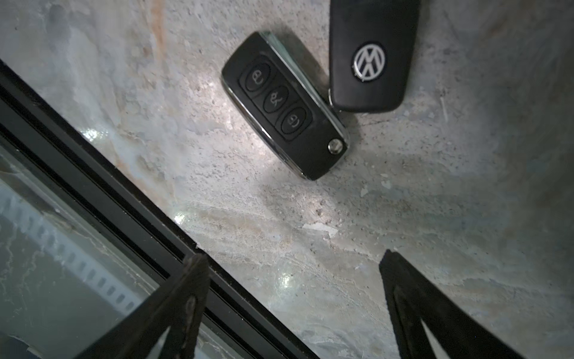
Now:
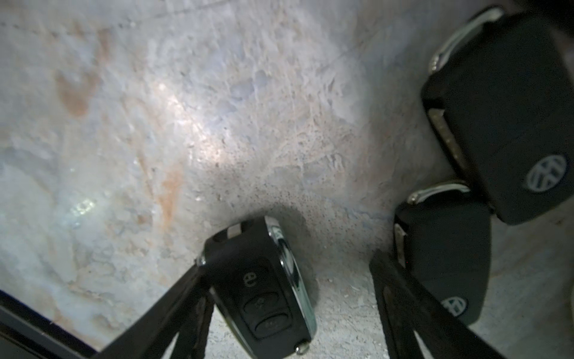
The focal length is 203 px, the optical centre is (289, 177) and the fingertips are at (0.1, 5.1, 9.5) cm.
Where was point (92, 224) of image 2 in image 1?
[120, 65]
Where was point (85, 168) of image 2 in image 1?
[108, 15]
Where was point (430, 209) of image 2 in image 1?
out of view
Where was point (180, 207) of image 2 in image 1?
[167, 35]
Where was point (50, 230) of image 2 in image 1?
[100, 78]
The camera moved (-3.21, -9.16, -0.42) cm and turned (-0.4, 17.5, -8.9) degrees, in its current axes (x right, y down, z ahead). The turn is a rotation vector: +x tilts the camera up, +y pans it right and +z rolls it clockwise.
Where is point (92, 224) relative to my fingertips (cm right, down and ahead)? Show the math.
Match in image 1: (120, 65)
Lens distortion: small
Without the rotation = (120, 65) rotated by (0.4, -17.5, 8.9) degrees = (5, -23)
Shift in y = -23 − 224 = -247 px
Pixels from centre = -23 − 177 = -200 px
Depth = (focal length × move down − pixels from centre × move ahead) / shift = (203 × (-9.16) − (-200) × (-0.42)) / (-247) = (-1859.48 − 84) / (-247) = -1943.48 / (-247) = 7.9 cm
Right of the camera = (x − centre x) × depth / focal length = (92 − 289) × 7.9 / 203 = -7.7 cm
Down from the camera = (y − centre y) × depth / focal length = (224 − 177) × 7.9 / 203 = 1.8 cm
From the fingertips = (right, down, depth) − fingertips = (-7.7, 1.8, 7.9) − (0.1, 5.1, 9.5) = (-7.8, -3.3, -1.6) cm
Between the fingers? no
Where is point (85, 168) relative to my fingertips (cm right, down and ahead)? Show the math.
Match in image 1: (108, 15)
Lens distortion: small
Without the rotation = (108, 15) rotated by (0.4, -17.5, 8.9) degrees = (-6, -100)
Shift in y = -100 − 168 = -268 px
Pixels from centre = -100 − 177 = -277 px
Depth = (focal length × move down − pixels from centre × move ahead) / shift = (203 × (-9.16) − (-277) × (-0.42)) / (-268) = (-1859.48 − 116.34) / (-268) = -1975.82 / (-268) = 7.4 cm
Right of the camera = (x − centre x) × depth / focal length = (85 − 289) × 7.4 / 203 = -7.4 cm
Down from the camera = (y − centre y) × depth / focal length = (168 − 177) × 7.4 / 203 = -0.3 cm
From the fingertips = (right, down, depth) − fingertips = (-7.4, -0.3, 7.4) − (0.1, 5.1, 9.5) = (-7.5, -5.4, -2.1) cm
Between the fingers? no
